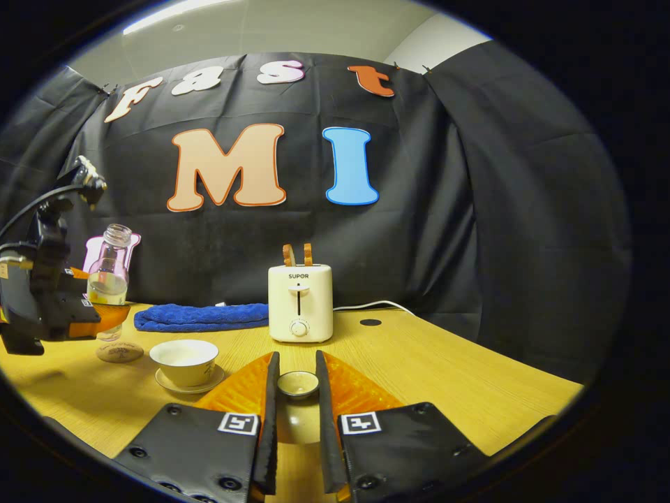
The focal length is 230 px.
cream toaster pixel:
(300, 303)
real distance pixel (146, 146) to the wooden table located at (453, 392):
42.6 inches
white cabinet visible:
no
